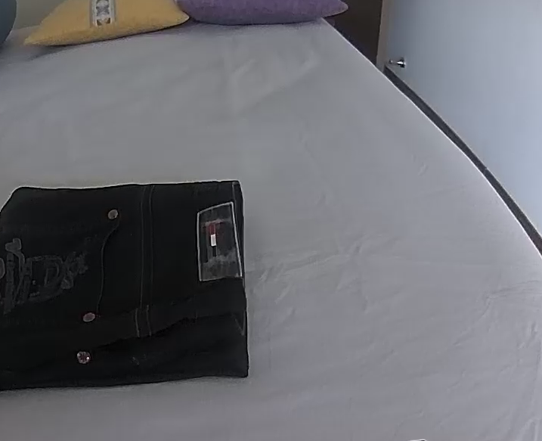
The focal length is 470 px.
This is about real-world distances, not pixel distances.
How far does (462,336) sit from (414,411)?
0.130 metres

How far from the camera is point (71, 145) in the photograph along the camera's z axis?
83.1 centimetres

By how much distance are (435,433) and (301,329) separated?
188 mm

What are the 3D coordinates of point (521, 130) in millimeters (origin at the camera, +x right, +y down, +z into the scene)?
(1438, -579, 2396)

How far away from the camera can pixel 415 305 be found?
21.98 inches

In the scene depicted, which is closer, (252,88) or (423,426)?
(423,426)

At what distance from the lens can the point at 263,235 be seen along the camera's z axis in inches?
25.31

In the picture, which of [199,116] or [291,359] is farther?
[199,116]

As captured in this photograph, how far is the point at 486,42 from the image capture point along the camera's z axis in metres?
2.578

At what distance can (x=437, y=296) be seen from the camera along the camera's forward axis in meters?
0.573

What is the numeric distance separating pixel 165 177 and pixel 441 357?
494mm

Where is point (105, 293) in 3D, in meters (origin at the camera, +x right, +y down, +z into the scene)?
(-0.190, 0.081, 0.512)

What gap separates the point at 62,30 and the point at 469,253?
4.151 feet

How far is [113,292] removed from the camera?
513mm

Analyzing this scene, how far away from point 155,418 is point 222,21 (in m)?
1.320

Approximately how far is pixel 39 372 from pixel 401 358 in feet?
1.294

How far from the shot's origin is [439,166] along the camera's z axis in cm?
83.5

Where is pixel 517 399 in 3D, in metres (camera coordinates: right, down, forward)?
(0.288, 0.184, 0.454)

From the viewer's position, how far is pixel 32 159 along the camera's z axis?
79.2 cm

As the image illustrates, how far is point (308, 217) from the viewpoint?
2.239 feet

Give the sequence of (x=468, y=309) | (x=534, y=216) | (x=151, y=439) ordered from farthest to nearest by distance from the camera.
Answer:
(x=534, y=216) > (x=468, y=309) > (x=151, y=439)

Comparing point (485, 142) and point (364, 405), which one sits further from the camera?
point (485, 142)

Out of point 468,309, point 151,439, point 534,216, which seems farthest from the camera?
point 534,216
